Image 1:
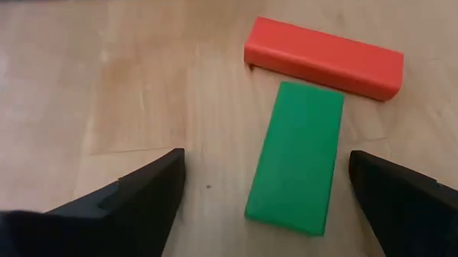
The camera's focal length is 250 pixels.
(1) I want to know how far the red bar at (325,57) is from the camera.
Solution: 11.2 cm from the camera.
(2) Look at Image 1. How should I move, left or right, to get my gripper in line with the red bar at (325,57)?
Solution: Easy: right.
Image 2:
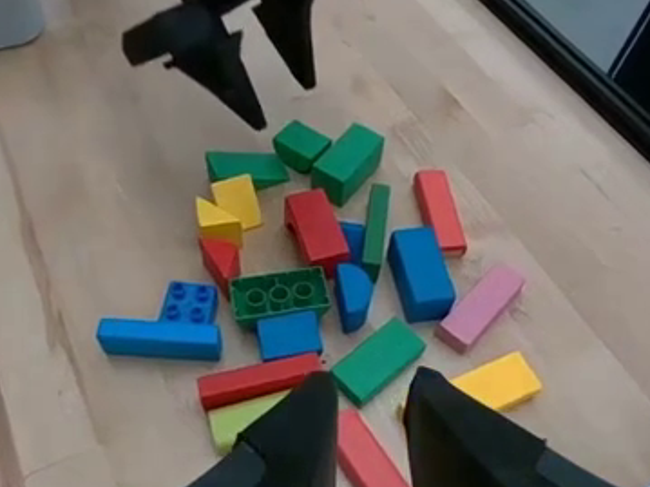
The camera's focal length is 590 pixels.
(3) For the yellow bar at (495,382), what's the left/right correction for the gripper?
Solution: Something like 9.9 cm right.
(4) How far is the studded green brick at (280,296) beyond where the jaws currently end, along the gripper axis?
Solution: Approx. 27.4 cm.
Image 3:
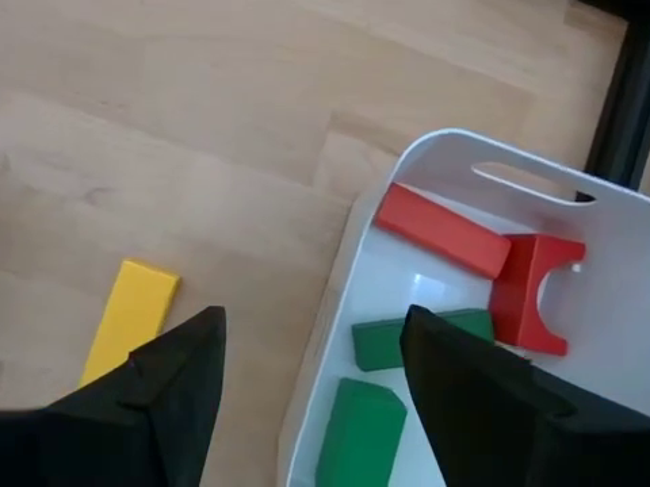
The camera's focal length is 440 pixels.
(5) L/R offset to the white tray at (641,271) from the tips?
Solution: About 16.0 cm right, I think.
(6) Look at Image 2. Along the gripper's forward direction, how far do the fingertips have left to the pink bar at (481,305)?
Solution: The pink bar at (481,305): 27.9 cm.
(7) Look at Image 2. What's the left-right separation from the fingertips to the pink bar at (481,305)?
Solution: My estimate is 9.9 cm right.
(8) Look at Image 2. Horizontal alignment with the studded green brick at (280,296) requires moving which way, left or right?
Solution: Left, that's it.
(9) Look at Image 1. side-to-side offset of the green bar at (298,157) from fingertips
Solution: 0.9 cm right, more or less.
